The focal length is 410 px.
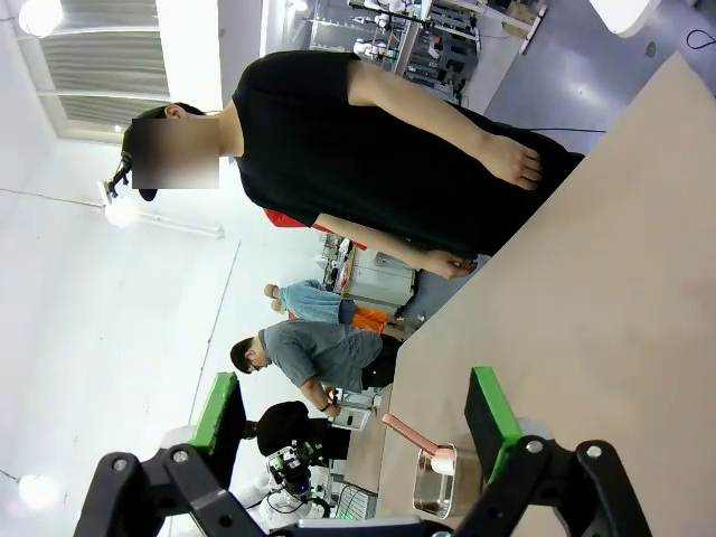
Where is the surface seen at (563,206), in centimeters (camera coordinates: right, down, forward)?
(29.9, -10.0, 53.7)

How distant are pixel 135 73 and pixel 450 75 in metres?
3.463

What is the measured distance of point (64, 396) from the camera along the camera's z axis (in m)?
3.689

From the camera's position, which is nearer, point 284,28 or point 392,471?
point 392,471

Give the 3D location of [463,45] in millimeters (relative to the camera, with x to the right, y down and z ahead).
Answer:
(1143, -2499, 3835)

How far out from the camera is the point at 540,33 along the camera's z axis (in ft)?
8.005

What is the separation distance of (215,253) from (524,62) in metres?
4.168

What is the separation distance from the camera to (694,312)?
0.272m

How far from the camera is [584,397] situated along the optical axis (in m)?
0.402

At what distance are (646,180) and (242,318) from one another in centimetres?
489.1

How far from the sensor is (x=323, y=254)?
559.1 centimetres

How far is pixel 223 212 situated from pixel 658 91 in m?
5.261

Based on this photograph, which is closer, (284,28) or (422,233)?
(422,233)

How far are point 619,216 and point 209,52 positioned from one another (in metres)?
3.470

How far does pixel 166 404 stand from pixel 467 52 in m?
5.201

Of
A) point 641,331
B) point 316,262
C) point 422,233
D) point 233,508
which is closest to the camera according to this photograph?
point 233,508

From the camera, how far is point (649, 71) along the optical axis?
1.296 meters

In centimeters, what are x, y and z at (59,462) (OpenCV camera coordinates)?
(-346.1, 217.6, 341.2)

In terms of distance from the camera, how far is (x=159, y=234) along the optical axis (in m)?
4.787

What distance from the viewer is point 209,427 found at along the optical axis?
0.106 m

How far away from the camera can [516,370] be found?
0.574 meters

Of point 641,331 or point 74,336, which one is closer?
point 641,331

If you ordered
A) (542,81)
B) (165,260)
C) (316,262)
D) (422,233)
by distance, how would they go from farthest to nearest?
1. (316,262)
2. (165,260)
3. (542,81)
4. (422,233)
